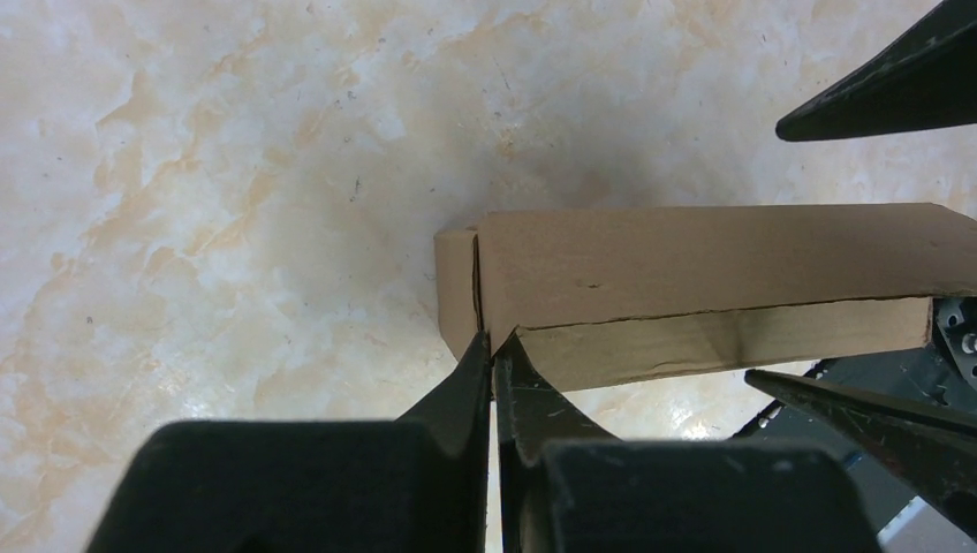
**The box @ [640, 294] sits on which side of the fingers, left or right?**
right

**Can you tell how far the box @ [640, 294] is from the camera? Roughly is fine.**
roughly 0.12 m

